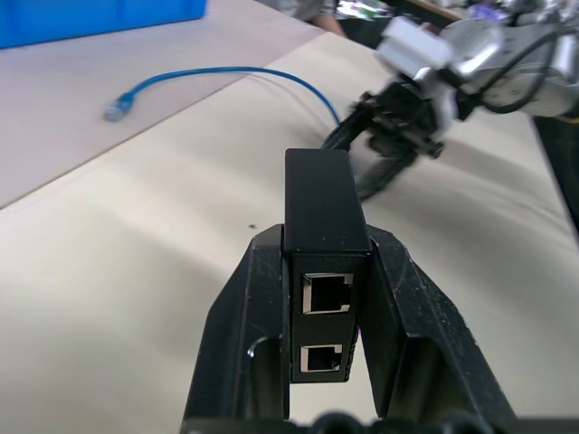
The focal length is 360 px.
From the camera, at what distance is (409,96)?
0.863ft

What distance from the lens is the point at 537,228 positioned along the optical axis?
333mm

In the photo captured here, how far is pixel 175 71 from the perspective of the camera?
0.372 metres

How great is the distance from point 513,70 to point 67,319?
33.8cm

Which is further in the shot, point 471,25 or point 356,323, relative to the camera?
point 471,25

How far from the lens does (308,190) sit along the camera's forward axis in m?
0.086

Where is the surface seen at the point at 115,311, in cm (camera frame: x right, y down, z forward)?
(-8.2, 4.4, 16.8)

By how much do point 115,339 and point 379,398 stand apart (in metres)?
0.132

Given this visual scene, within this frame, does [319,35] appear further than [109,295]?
Yes

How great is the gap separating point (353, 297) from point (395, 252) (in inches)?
0.53

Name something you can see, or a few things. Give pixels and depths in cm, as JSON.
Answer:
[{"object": "black box", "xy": [325, 262], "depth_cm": 7.3}]

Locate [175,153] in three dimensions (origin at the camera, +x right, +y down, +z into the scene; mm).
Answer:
(-85, -49, 270)

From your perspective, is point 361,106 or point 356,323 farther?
point 361,106

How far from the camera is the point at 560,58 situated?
0.264 meters

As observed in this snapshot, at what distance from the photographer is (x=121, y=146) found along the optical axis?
262mm

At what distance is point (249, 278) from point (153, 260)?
14.3 centimetres

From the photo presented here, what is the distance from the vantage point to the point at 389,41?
248 mm

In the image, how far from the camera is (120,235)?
202 mm
